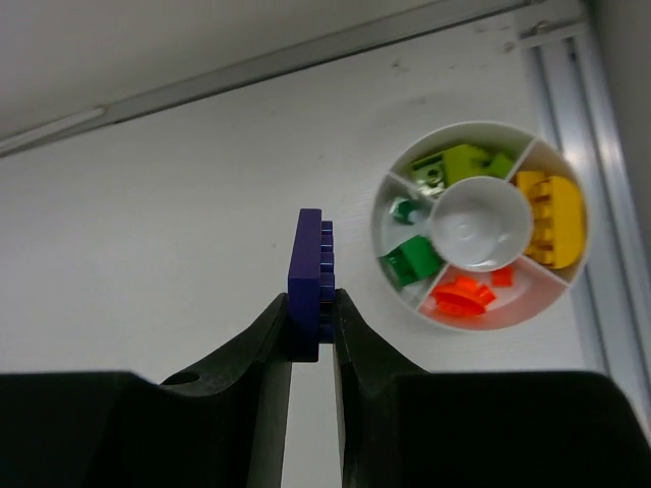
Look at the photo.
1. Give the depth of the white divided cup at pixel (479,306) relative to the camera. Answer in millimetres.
310 millimetres
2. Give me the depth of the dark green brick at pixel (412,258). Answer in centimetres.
31.1 centimetres
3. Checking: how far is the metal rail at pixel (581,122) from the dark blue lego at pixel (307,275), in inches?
14.0 inches
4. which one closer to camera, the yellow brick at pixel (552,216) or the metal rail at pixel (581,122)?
the yellow brick
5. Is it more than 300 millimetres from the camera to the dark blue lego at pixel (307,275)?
no
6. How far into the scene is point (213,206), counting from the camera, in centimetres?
43.0 centimetres
